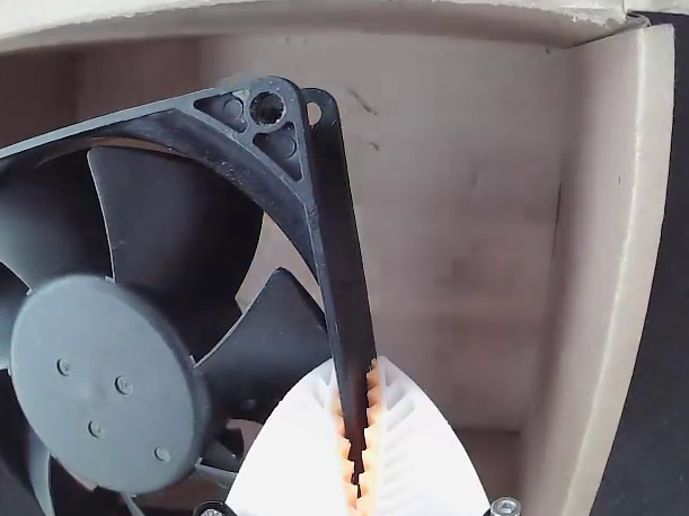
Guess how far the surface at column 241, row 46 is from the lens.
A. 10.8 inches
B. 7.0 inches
B.

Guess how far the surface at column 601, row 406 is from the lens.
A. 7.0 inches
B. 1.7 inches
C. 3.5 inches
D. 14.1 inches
C.

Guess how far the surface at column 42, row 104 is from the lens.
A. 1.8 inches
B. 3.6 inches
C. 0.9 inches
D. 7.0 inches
D.

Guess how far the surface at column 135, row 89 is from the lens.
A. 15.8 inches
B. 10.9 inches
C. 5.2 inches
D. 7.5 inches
D.

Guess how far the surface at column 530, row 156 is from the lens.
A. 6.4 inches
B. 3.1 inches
A.

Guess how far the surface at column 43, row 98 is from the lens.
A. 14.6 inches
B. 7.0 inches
B.

